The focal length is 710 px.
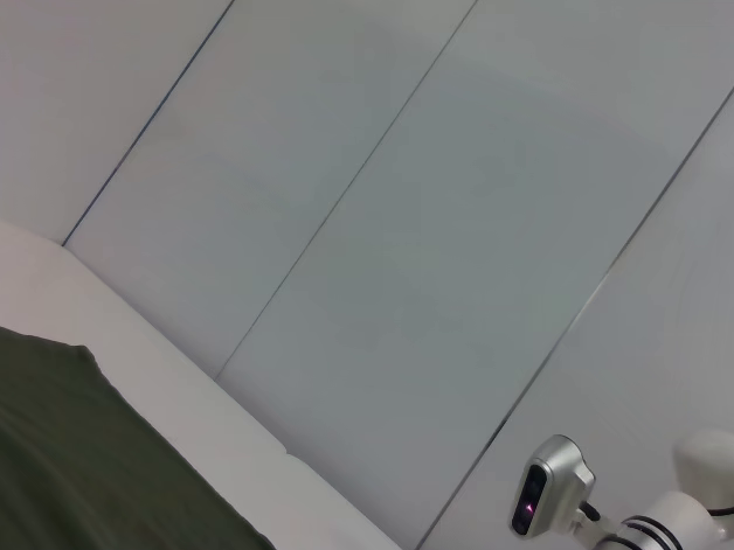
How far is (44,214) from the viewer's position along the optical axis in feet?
3.754

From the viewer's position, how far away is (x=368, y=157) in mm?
1063

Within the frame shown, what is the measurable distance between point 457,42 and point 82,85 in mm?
570

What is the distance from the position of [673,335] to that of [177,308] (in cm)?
70.6

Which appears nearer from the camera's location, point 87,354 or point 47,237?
point 87,354

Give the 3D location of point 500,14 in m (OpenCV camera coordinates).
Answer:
(0.193, -0.377, 1.044)

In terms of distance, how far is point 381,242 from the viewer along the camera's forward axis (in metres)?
1.020

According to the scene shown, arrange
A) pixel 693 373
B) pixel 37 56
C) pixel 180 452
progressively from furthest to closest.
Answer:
pixel 37 56 → pixel 693 373 → pixel 180 452

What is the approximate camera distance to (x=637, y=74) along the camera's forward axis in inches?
37.53

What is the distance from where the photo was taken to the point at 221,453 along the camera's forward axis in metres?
0.765

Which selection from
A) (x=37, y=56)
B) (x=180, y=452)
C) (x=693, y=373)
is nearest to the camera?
(x=180, y=452)

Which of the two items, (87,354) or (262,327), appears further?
(262,327)

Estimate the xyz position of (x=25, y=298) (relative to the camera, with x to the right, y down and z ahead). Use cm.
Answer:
(-39.1, 2.7, 81.8)

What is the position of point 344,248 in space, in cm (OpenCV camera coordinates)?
(-3.3, -3.9, 103.8)

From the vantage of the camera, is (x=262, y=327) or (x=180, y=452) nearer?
(x=180, y=452)

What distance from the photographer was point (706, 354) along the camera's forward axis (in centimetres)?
84.0

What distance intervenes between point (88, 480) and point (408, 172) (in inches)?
25.82

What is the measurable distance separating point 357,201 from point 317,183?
74 mm

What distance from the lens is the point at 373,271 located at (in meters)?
1.013

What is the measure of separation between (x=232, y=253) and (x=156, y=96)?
1.048 ft

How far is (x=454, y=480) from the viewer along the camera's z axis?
35.42 inches

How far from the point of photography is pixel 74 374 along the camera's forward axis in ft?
2.258

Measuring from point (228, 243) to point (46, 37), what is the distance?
1.262 ft
